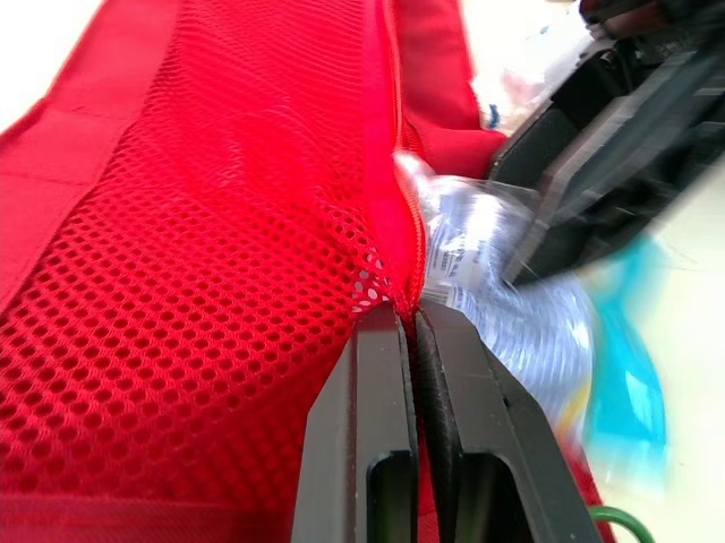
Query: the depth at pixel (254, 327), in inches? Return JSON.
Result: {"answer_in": 4.0}
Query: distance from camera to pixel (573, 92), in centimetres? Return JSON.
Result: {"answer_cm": 13.6}
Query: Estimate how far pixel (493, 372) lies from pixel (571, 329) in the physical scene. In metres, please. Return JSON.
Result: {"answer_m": 0.057}
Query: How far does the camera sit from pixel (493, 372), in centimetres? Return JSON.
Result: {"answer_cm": 6.7}
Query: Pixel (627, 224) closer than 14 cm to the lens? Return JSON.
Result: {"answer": true}
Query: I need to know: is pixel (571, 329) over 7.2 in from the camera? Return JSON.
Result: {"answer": false}
